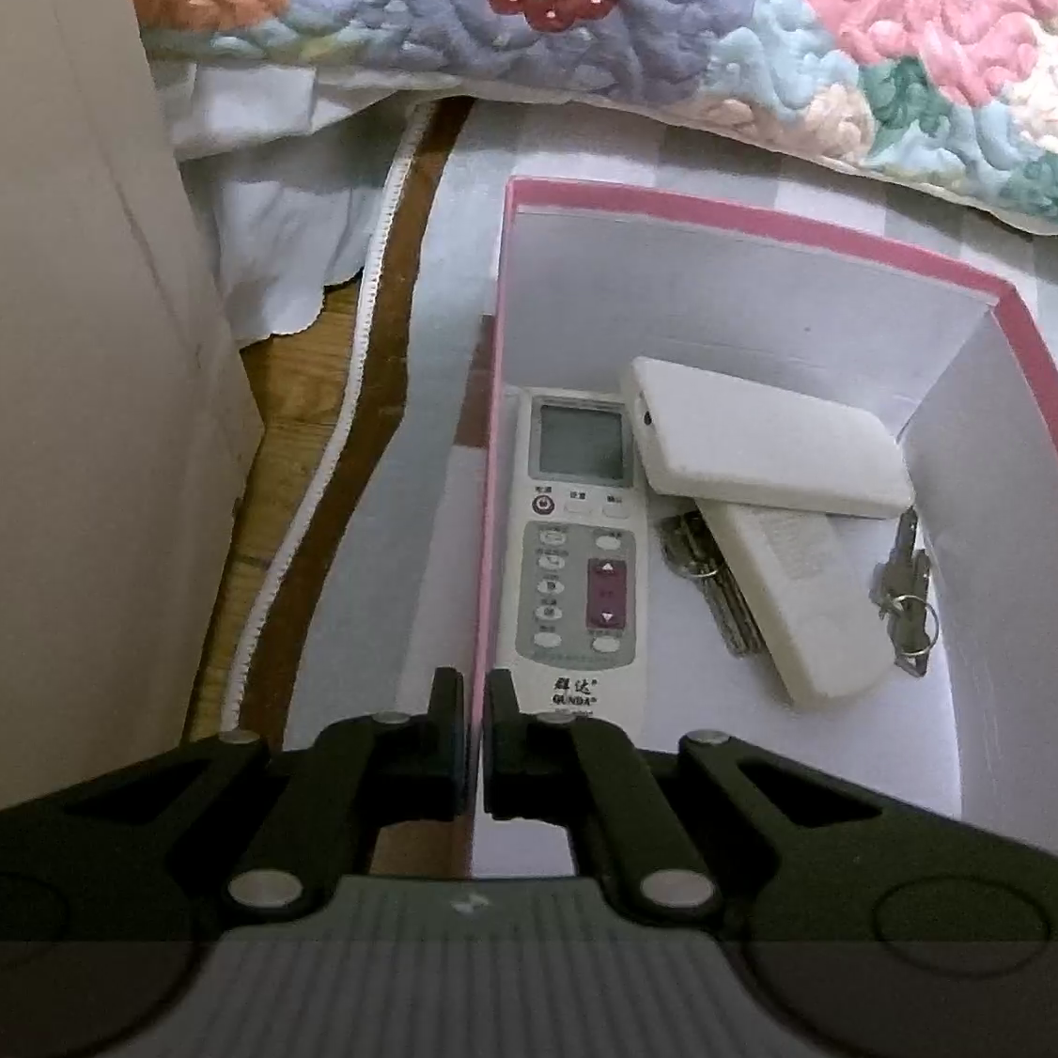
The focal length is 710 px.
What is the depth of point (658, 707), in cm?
23.1
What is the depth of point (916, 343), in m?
0.239
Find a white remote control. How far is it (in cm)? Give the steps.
Pixel: (580, 529)
Opposite edges: (504, 563), (644, 567)
Size in pixels = √((644 − 504)² + (567 − 563)²) = 140 px
Physical size ≈ 4.9 cm
Depth = focal length × physical size ÷ size in pixels = 710 × 4.9 ÷ 140 = 24.9 cm
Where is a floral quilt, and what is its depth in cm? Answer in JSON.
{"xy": [804, 67], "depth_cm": 21.9}
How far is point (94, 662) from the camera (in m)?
0.165
